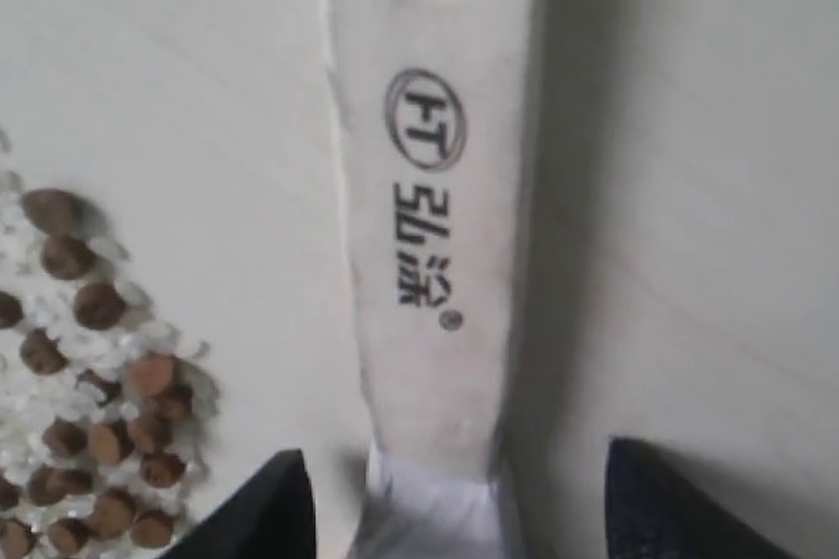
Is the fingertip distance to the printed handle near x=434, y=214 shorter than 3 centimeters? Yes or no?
No.

